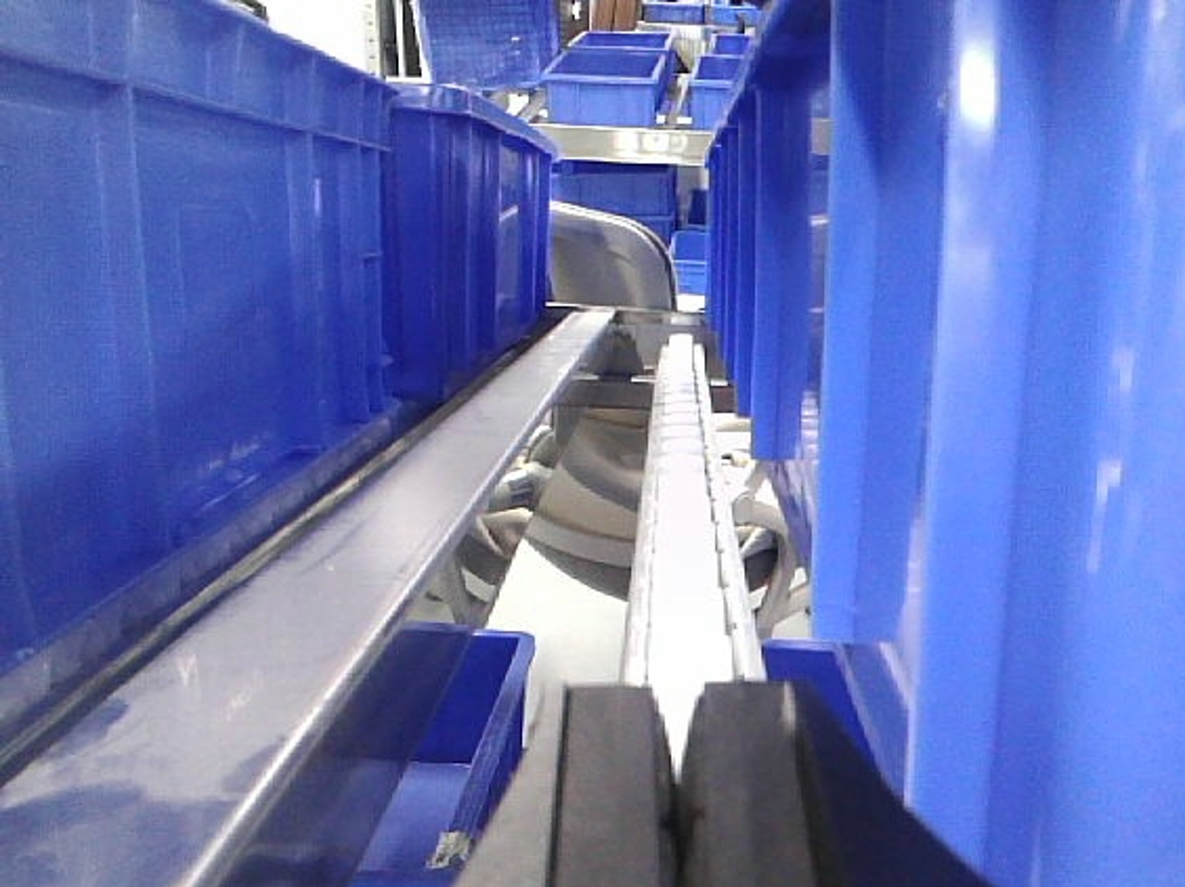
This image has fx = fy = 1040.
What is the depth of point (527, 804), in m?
0.091
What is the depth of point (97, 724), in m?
0.233
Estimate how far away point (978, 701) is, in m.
0.191
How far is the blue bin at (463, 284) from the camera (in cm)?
60.3
